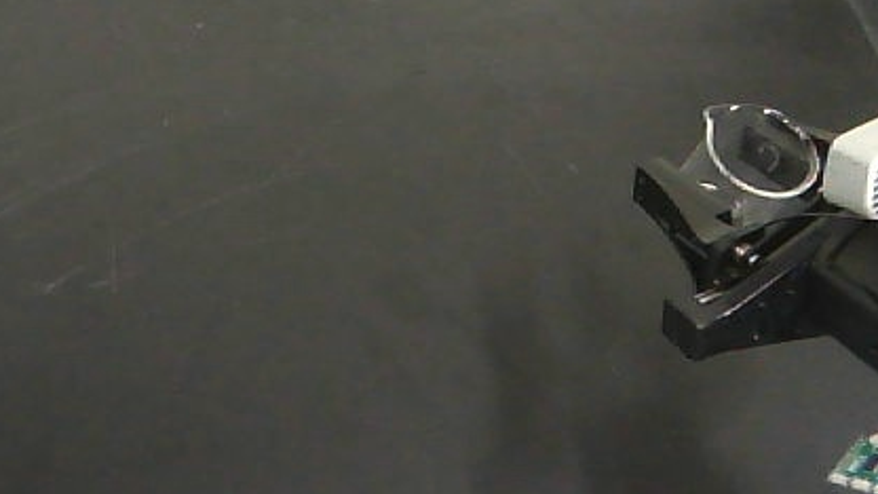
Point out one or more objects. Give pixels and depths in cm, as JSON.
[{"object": "small clear glass beaker", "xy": [762, 159], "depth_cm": 48.0}]
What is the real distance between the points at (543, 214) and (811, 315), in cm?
26.0
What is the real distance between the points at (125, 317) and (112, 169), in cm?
11.8
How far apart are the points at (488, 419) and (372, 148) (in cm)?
20.8
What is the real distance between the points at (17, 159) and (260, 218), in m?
0.168
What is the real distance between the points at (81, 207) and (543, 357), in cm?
30.2
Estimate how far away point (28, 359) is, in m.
0.591
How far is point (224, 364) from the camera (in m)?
0.593
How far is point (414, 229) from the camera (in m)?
0.657
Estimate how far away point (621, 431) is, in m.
0.571
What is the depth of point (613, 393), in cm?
58.5
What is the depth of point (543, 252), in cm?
63.9
